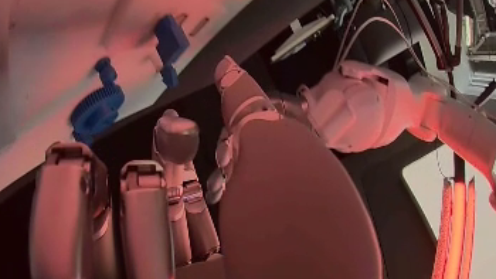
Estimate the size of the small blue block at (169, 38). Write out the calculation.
True size ≈ 3.0 cm
Edges: (161, 19), (178, 58)
Size in pixels = √((178 - 161)² + (58 - 19)²) = 43 px
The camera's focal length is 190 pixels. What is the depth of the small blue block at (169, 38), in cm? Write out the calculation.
Distance = focal length × true size / size in pixels = 190 × 3.0 / 43 = 13.3 cm
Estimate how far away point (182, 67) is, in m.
0.29
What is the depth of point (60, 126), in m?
0.15
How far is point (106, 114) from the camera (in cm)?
17.3
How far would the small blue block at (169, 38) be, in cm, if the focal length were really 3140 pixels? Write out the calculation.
Distance = focal length × true size / size in pixels = 3140 × 3.0 / 43 = 219.1 cm
